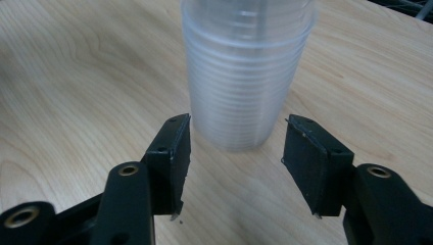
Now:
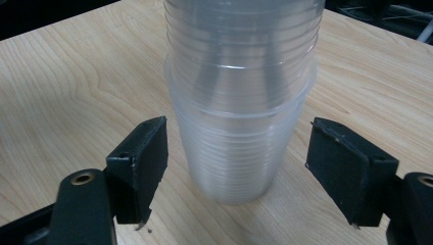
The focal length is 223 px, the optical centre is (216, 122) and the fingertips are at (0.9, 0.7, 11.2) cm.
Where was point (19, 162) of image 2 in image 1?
[24, 116]
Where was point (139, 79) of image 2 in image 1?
[140, 42]
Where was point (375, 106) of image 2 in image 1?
[367, 72]
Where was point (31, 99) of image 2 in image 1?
[30, 59]
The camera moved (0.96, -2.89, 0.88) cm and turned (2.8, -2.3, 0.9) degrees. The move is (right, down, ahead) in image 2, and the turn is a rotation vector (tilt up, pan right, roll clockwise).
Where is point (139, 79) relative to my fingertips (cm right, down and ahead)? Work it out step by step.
Same point in image 1: (140, 42)
Lens distortion: small
With the camera's turn undone = (140, 42) rotated by (-2.8, 2.3, -0.9) degrees = (150, 56)
Parallax in y = 56 − 79 = -23 px
Pixels from centre = 56 − 122 = -66 px
Depth = (focal length × move down − pixels from centre × move ahead) / parallax = (223 × (-2.89) − (-66) × 0.88) / (-23) = (-644.47 − (-58.08)) / (-23) = -586.39 / (-23) = 25.5 cm
Right of the camera = (x − centre x) × depth / focal length = (139 − 216) × 25.5 / 223 = -8.8 cm
Down from the camera = (y − centre y) × depth / focal length = (79 − 122) × 25.5 / 223 = -4.9 cm
Offset = (right, down, depth) − fingertips = (-8.8, -4.9, 25.5) − (0.9, 0.7, 11.2) = (-9.7, -5.6, 14.3) cm
Between the fingers? no
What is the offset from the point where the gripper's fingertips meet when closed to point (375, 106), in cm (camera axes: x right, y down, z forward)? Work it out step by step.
Same point in image 1: (367, 72)
Lens distortion: small
With the camera's turn undone = (367, 72) rotated by (-2.8, 2.3, -0.9) degrees = (378, 80)
Parallax in y = 80 − 106 = -26 px
Pixels from centre = 80 − 122 = -42 px
Depth = (focal length × move down − pixels from centre × move ahead) / parallax = (223 × (-2.89) − (-42) × 0.88) / (-26) = (-644.47 − (-36.96)) / (-26) = -607.51 / (-26) = 23.4 cm
Right of the camera ≈ 16.9 cm
Down from the camera ≈ -1.6 cm
Offset = (right, down, depth) − fingertips = (16.9, -1.6, 23.4) − (0.9, 0.7, 11.2) = (16.0, -2.3, 12.2) cm
Between the fingers? no
